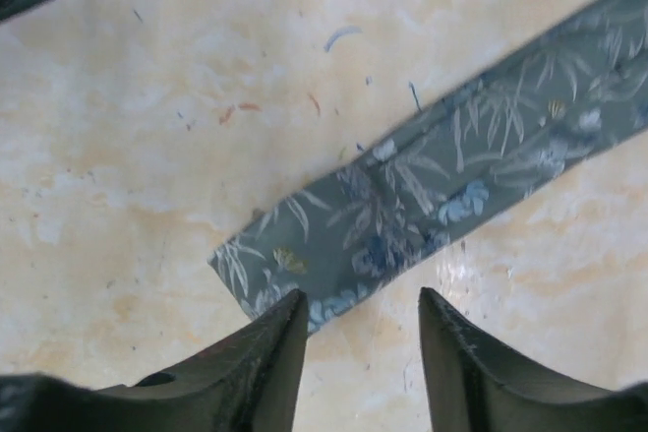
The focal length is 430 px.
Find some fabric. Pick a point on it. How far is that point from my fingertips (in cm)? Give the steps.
Where the fingertips would meet: at (362, 297), depth ≈ 14.9 cm
Fabric: at (638, 56), depth ≈ 22.6 cm
Forward = object depth − fingertip depth = 22.6 − 14.9 = 7.7 cm
Right of the fingertips ≈ 14.6 cm
Down from the fingertips ≈ -11.8 cm
Distance = √(forward² + right² + down²) = √(7.7² + 14.6² + (-11.8)²) = 20.3 cm
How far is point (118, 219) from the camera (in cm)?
22.1
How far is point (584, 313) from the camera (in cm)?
23.7
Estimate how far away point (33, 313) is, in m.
0.22
